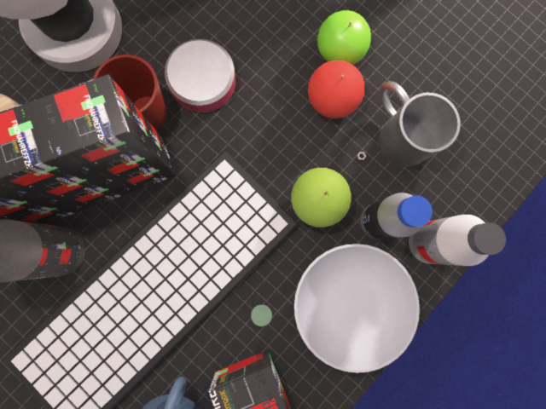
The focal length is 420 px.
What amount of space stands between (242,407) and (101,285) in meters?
0.215

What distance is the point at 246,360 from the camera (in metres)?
0.497

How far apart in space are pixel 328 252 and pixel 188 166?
206 mm

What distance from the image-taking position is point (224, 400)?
42.9 cm

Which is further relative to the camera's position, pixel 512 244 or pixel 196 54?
pixel 512 244

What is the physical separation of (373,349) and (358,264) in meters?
0.101

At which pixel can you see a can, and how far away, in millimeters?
[200, 75], 510 millimeters

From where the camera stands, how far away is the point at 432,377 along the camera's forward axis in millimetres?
1205

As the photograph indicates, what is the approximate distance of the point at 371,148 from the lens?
21.35 inches

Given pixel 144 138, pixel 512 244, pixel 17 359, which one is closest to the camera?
pixel 144 138

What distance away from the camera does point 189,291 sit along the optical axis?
497mm

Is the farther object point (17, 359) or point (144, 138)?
point (17, 359)

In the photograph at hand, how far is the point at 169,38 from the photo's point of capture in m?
0.550

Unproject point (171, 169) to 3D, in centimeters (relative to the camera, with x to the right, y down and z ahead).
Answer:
(-12.2, -4.2, 50.3)

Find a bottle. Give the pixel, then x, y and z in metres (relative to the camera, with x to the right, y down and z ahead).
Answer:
[456,241], at (0.183, 0.037, 0.417)

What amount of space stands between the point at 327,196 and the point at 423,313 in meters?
0.199

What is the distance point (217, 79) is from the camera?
1.673 ft

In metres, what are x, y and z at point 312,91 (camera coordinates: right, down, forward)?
(0.047, -0.135, 0.502)

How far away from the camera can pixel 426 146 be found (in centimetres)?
54.1

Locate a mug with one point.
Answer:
[420, 125]
